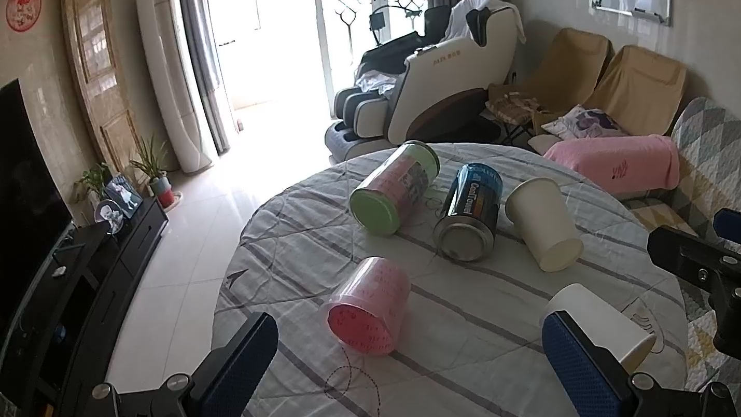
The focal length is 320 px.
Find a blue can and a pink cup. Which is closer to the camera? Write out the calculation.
Blue can: at (465, 230), depth ≈ 31.0 cm
Pink cup: at (364, 314), depth ≈ 22.8 cm
Depths: 22.8 < 31.0
Closer to the camera: pink cup
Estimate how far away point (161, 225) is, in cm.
153.0
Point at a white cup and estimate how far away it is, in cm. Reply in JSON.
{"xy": [537, 209], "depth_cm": 31.7}
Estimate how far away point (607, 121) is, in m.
1.175
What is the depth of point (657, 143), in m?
0.883
